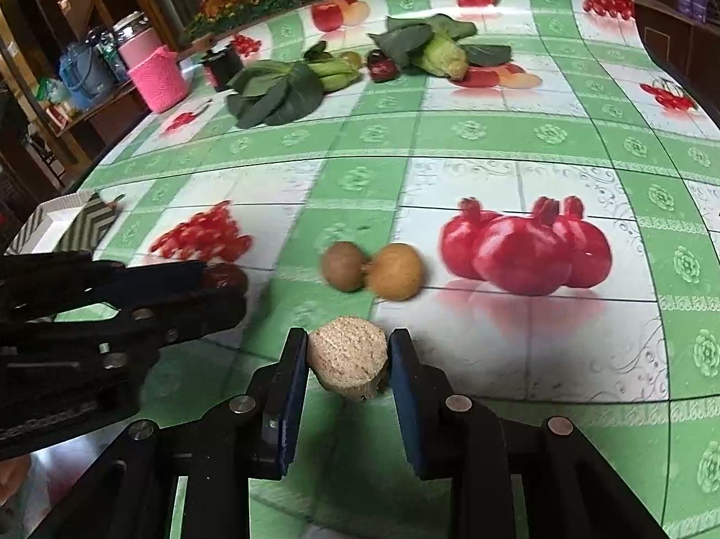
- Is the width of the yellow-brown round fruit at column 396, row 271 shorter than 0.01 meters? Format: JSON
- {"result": false}
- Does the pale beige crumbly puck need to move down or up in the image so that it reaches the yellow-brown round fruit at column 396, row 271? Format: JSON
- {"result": "up"}
